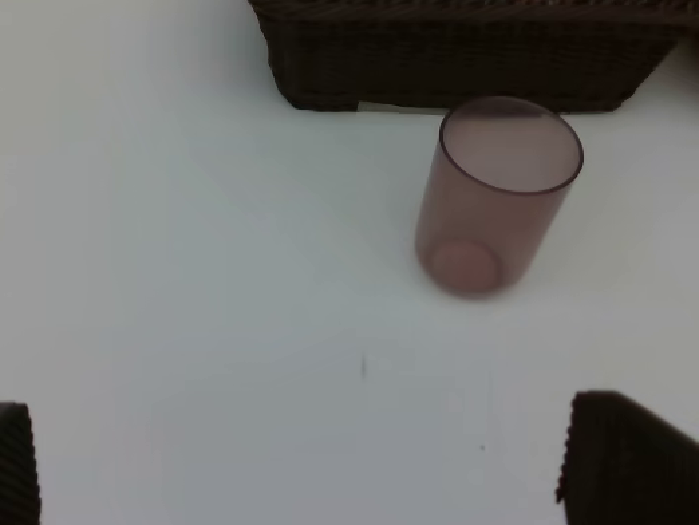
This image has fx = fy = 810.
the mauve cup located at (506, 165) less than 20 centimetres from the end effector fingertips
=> Nope
